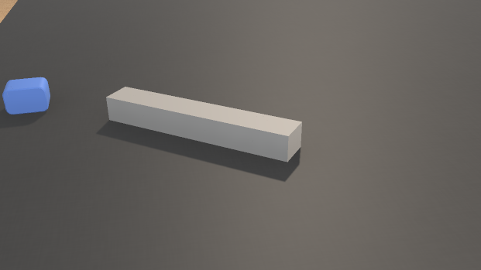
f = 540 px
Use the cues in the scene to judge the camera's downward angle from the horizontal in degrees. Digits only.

27

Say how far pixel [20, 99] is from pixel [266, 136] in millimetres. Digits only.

220

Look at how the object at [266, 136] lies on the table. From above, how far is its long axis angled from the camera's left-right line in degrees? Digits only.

27

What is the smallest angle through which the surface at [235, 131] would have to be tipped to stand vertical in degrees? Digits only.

0

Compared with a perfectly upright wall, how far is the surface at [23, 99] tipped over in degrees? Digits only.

0

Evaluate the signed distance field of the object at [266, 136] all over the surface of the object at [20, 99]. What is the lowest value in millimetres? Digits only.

60

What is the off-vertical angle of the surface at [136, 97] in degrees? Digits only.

90

